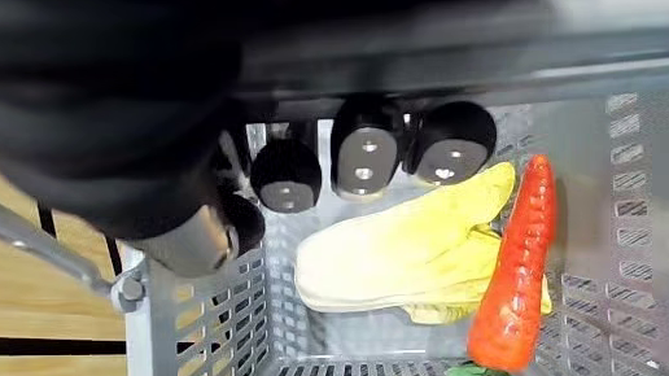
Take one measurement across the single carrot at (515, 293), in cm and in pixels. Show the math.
Actual span ≈ 13.6 cm
Edge pixels: (493, 368), (553, 170)
Apparent span = sqrt((553 - 493)^2 + (368 - 170)^2) = 207 px
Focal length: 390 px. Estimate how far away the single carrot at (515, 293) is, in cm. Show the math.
Distance = focal length * actual span / apparent span = 390 * 13.6 / 207 = 25.6 cm
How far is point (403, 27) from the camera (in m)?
0.064
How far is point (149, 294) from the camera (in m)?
0.180
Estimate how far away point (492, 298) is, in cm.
27.4
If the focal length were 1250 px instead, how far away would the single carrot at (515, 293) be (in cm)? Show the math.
Distance = focal length * actual span / apparent span = 1250 * 13.6 / 207 = 82.1 cm
